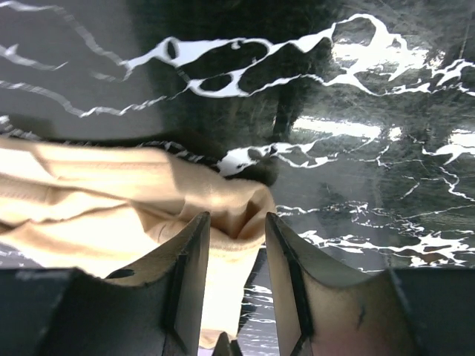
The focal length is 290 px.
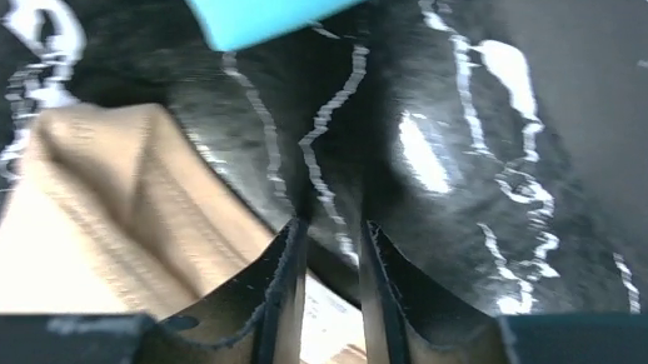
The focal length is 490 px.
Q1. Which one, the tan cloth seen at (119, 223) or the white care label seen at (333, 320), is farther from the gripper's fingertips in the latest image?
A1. tan cloth

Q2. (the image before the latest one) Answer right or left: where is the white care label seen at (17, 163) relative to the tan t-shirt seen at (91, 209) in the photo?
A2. left

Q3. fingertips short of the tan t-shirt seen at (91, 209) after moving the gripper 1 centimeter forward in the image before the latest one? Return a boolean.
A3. true

